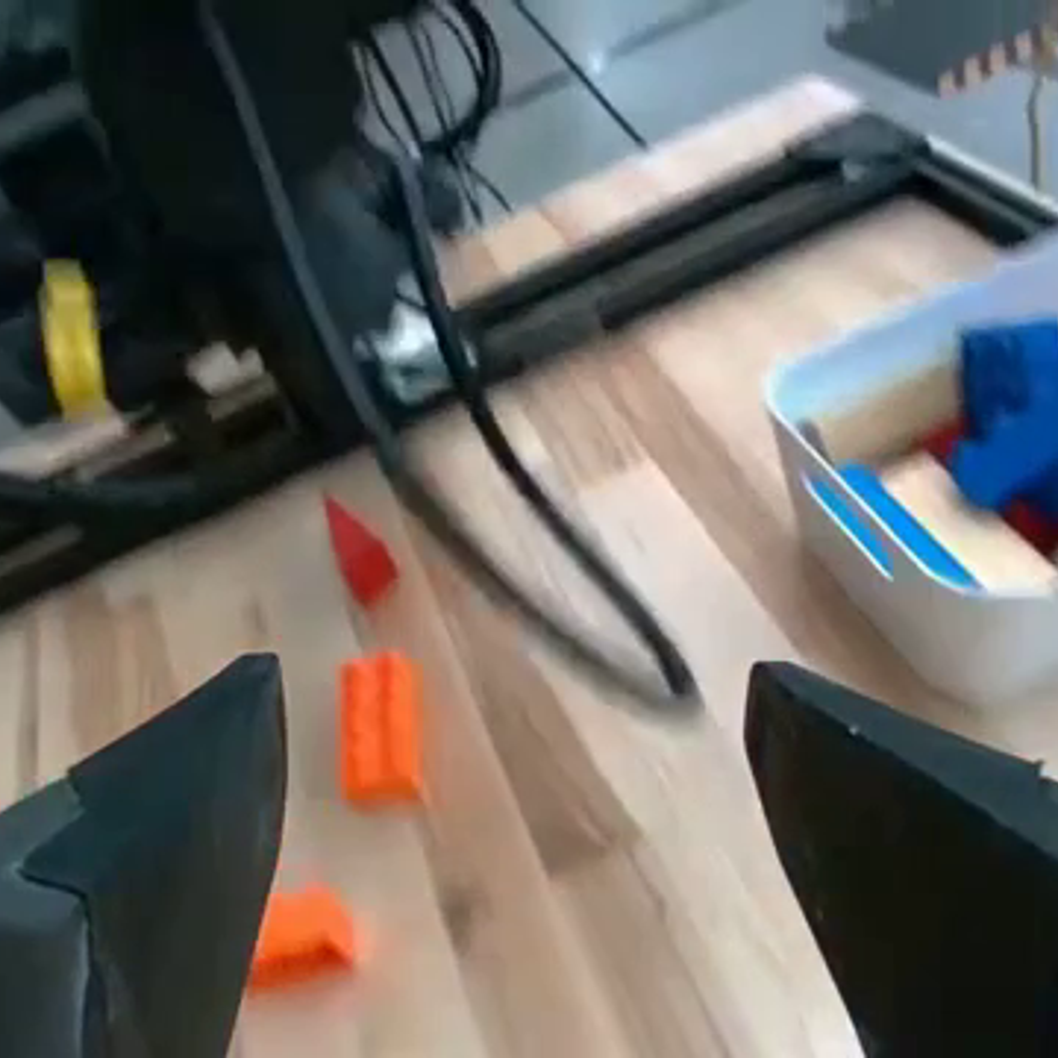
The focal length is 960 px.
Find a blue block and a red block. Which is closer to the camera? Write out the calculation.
Blue block: at (1000, 465), depth ≈ 35.7 cm
Red block: at (368, 568), depth ≈ 49.2 cm
Comparison: 35.7 < 49.2
Closer: blue block
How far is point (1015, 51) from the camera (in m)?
2.259
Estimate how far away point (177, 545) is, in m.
0.576
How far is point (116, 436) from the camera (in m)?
0.658
